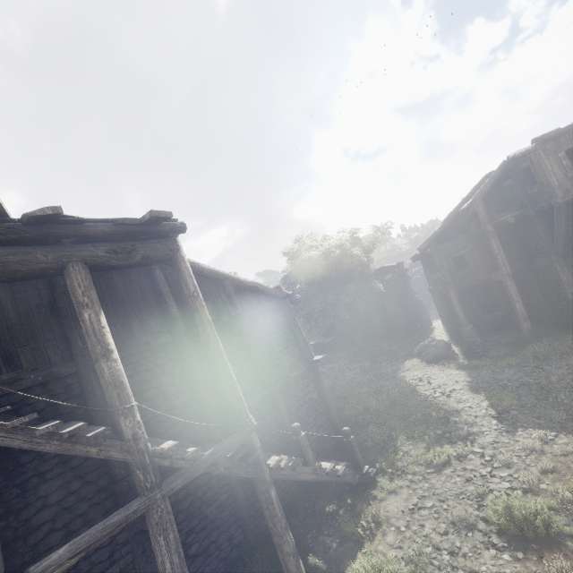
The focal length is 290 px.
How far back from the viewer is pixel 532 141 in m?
13.4

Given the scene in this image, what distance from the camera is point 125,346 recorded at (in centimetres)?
780

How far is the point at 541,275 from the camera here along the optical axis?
16359 mm

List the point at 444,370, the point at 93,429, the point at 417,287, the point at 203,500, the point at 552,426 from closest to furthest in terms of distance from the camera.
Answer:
the point at 93,429 → the point at 203,500 → the point at 552,426 → the point at 444,370 → the point at 417,287

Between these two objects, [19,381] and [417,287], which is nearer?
[19,381]

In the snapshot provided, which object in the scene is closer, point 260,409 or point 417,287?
point 260,409

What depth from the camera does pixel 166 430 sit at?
7848mm

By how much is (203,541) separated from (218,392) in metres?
3.70

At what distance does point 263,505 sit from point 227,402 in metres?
2.50

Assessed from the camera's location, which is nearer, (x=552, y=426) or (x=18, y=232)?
(x=18, y=232)

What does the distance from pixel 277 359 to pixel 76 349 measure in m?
6.38

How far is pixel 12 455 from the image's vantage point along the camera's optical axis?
5.90m

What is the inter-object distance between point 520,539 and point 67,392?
10.5m

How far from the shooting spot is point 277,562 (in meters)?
7.51

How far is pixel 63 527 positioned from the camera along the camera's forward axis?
5.98 meters

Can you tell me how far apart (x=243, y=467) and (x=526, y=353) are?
47.7 feet

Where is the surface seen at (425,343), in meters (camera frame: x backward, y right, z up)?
(-17.75, 8.63, -3.52)

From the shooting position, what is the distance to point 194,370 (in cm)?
878

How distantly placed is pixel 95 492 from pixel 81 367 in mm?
2823

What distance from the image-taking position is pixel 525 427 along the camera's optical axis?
923 cm

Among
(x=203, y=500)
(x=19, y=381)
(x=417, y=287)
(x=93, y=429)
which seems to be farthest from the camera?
(x=417, y=287)

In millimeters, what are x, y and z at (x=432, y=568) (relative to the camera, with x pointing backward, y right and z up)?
(-6062, 3098, -5977)

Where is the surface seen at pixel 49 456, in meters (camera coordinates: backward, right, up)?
(-6.23, -5.15, -3.69)
